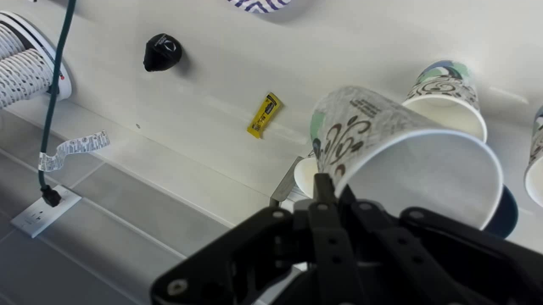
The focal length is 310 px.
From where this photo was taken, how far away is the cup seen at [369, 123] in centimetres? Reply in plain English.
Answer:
Close to 15.6cm.
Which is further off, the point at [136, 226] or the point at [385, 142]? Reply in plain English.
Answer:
The farther one is the point at [136, 226].
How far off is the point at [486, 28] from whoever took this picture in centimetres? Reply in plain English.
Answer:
It's 33.2cm away.
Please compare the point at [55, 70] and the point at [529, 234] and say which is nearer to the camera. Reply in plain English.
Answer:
That would be the point at [529, 234].
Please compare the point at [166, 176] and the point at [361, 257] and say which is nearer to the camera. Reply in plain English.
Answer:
The point at [361, 257] is the nearer one.
